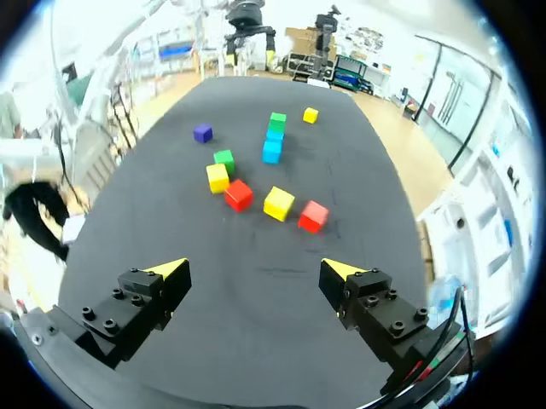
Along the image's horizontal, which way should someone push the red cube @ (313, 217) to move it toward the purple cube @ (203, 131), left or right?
Left

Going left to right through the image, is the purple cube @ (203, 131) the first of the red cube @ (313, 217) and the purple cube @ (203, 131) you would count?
Yes

